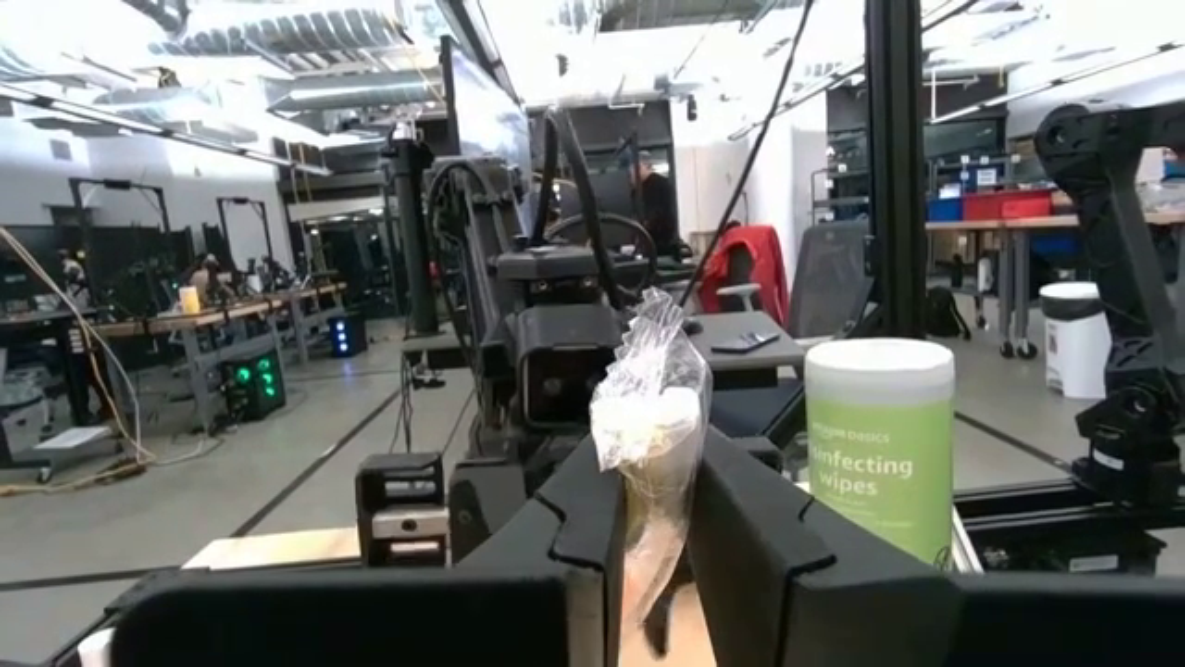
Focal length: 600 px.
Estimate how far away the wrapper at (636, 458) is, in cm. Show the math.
Physical span ≈ 1.5 cm
Edges: (599, 452), (696, 469)
Span in pixels = √((696 − 599)² + (469 − 452)²) = 98 px
Distance = focal length × physical span / span in pixels = 600 × 1.5 / 98 = 9.2 cm
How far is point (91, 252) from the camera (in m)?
4.06
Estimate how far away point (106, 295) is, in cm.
397.9
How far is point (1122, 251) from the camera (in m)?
0.54
